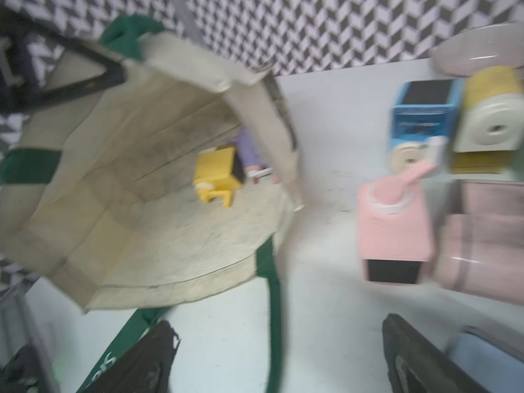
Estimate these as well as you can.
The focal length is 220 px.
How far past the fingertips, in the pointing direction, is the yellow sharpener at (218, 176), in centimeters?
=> 24.1
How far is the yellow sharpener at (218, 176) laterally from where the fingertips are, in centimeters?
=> left 5.7
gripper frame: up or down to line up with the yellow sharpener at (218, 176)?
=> down
